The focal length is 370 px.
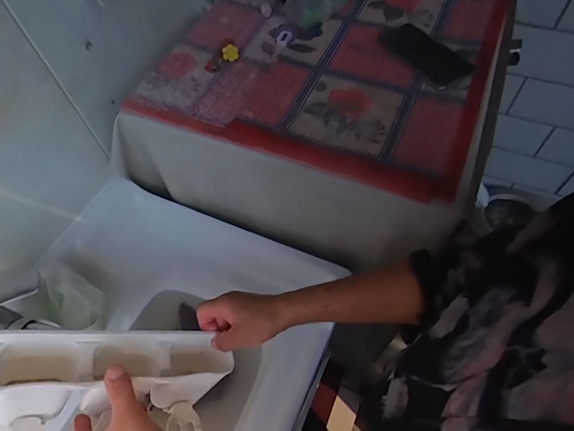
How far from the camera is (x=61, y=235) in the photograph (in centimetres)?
63.8

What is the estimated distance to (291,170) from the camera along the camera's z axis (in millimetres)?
526

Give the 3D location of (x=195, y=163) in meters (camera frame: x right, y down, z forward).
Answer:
(-0.151, -0.086, 0.619)

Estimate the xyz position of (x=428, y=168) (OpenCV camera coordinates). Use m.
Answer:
(0.181, -0.060, 0.479)

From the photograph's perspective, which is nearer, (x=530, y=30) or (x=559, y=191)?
(x=530, y=30)

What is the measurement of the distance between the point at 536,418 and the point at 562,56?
103.6cm

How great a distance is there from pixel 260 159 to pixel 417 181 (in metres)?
0.216

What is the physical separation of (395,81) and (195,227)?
0.422 meters

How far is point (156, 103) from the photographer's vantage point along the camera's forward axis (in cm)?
59.5

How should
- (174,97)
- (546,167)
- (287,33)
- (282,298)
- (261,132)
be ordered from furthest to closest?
(546,167)
(287,33)
(174,97)
(261,132)
(282,298)

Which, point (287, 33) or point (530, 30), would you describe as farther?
point (530, 30)

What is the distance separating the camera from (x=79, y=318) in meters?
0.568

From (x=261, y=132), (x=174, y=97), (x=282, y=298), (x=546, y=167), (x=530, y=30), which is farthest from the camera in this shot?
(x=546, y=167)

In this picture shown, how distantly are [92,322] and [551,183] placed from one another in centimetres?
141.4

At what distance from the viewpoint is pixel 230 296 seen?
450mm

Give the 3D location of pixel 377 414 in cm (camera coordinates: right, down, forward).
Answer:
(29.6, 65.1, 122.9)

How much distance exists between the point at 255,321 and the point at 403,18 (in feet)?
1.884

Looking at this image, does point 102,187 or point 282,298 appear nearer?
point 282,298

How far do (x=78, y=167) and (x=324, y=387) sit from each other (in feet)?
2.994

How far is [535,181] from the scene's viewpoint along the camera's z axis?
1.292 meters

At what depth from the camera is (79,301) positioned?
0.558 metres

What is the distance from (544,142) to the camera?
1164mm

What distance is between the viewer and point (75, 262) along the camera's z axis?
0.659 metres
